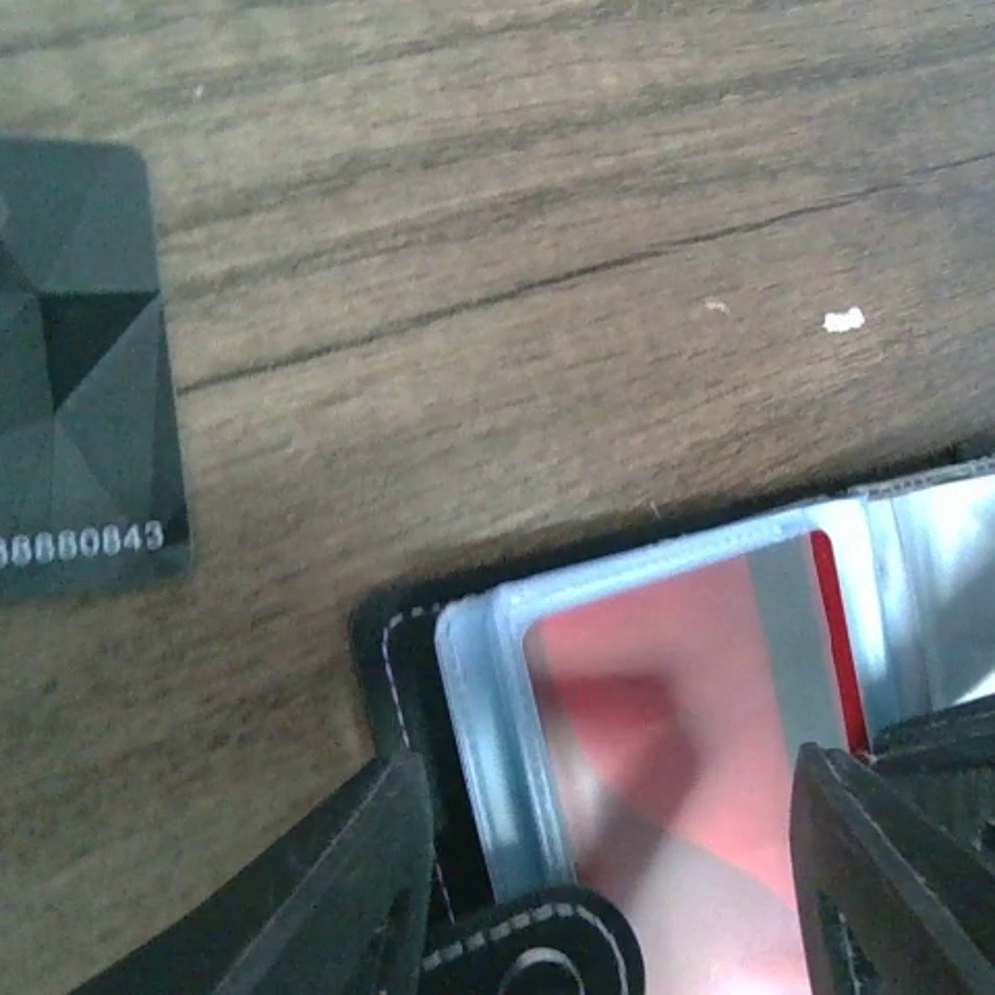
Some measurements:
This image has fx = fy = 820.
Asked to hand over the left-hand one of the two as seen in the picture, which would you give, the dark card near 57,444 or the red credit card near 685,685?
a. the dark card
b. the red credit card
a

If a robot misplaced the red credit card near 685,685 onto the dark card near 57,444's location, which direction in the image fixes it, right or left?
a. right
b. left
a

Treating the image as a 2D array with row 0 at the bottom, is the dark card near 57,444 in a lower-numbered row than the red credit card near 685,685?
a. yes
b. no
b

